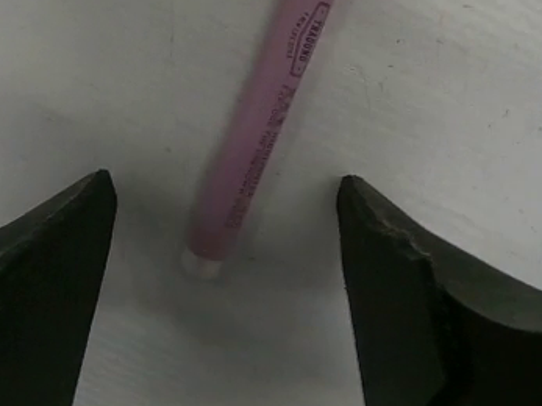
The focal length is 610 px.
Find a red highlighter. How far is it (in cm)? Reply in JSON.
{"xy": [227, 191], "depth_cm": 14.7}
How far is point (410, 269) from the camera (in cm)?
9.0
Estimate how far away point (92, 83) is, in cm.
14.6
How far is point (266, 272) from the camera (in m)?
0.156
